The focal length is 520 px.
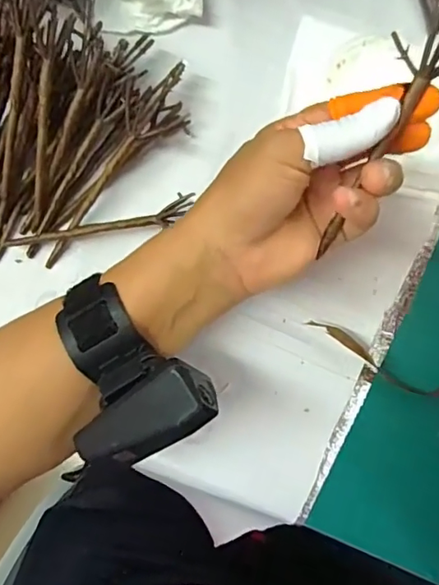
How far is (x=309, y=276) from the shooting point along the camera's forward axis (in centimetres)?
33.6

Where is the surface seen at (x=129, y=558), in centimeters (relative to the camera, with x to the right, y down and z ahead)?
(-7.3, 21.6, 42.2)

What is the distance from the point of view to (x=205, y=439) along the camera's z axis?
12.44 inches

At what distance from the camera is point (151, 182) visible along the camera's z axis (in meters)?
0.346

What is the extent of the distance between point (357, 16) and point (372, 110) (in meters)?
0.173

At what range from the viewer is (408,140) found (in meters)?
0.250

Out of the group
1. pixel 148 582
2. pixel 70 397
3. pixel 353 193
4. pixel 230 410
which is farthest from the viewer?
pixel 148 582

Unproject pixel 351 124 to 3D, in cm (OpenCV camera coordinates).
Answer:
(6.0, -7.6, 23.6)

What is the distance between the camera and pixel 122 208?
33.9 centimetres

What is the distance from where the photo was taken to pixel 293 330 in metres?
0.327

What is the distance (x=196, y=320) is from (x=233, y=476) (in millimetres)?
110

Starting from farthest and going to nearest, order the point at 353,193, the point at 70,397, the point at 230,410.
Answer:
1. the point at 230,410
2. the point at 70,397
3. the point at 353,193

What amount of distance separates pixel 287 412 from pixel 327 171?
14.5 cm

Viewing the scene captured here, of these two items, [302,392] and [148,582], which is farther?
[148,582]

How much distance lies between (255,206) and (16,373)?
0.145 m

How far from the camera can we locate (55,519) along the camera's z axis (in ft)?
1.496

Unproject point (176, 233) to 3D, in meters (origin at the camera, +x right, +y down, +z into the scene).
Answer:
(-0.021, -0.029, 0.255)

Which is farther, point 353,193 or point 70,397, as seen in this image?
point 70,397

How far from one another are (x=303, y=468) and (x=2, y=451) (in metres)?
0.169

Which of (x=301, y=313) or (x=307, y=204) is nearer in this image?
(x=307, y=204)

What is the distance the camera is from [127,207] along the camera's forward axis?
1.116 feet

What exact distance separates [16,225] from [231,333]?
0.154 metres

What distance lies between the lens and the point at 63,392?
260 mm
